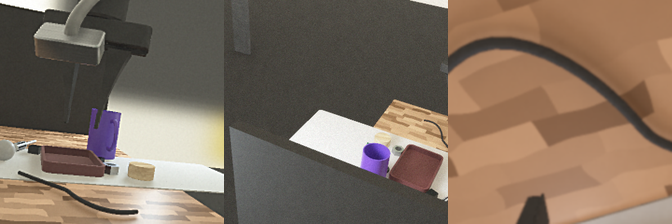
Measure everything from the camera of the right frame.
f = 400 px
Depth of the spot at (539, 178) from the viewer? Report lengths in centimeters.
~25.9cm.
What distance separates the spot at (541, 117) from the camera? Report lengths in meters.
~0.233m.
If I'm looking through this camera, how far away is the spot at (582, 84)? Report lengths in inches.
~8.5in.
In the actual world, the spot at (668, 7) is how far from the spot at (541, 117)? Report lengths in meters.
~0.093m.
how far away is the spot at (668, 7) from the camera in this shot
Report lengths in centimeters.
~18.6cm.
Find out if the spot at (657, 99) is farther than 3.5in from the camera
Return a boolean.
True
